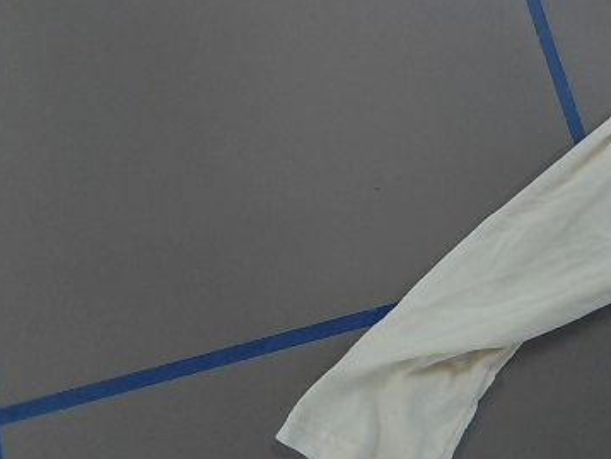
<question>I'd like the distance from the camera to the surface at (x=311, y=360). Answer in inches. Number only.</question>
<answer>19.7</answer>
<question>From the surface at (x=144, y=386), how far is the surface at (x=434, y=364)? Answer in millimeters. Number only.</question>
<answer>175</answer>
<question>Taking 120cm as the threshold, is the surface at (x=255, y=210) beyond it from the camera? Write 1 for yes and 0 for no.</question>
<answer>0</answer>
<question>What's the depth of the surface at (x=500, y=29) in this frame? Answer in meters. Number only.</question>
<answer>0.538</answer>
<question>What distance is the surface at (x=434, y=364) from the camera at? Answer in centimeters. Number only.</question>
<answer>49.0</answer>
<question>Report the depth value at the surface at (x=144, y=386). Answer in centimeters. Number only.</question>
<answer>50.2</answer>
